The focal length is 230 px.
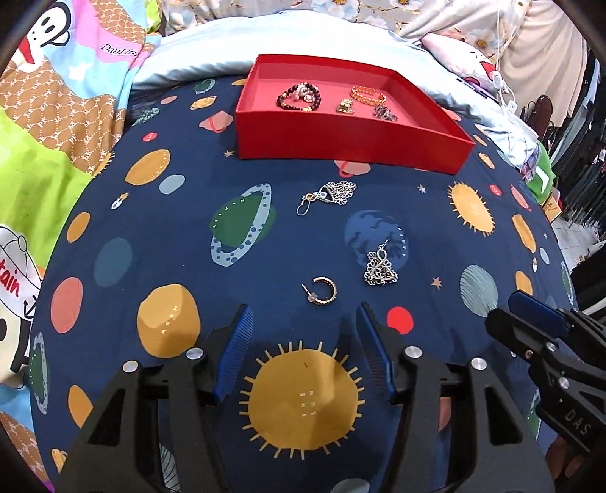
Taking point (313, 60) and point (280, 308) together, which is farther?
point (313, 60)

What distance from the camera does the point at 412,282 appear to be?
0.150 m

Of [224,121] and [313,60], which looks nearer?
[224,121]

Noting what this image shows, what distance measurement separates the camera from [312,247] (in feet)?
0.513

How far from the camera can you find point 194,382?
0.198 ft

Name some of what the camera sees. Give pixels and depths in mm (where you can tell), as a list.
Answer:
- gold bangle [367, 95]
- silver filigree earring [381, 267]: 154 mm
- dark bead bracelet [299, 97]
- red box [341, 125]: 171 mm
- planet-print bedspread [152, 228]: 151 mm
- gold hoop [322, 290]

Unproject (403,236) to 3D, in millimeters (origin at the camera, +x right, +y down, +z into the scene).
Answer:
(77, -8, 169)

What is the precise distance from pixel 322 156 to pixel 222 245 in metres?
0.118

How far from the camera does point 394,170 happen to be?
20.7 cm

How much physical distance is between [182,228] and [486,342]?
0.249 m

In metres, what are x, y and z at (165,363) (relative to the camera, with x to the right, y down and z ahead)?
(-0.080, 0.068, 0.106)

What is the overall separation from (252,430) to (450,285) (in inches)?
6.56

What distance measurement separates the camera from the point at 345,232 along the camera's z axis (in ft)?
0.543

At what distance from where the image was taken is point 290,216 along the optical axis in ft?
0.550

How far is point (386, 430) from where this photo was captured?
0.098m

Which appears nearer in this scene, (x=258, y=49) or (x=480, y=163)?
(x=480, y=163)

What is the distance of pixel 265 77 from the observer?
0.308 m

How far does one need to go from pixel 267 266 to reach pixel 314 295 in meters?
0.035
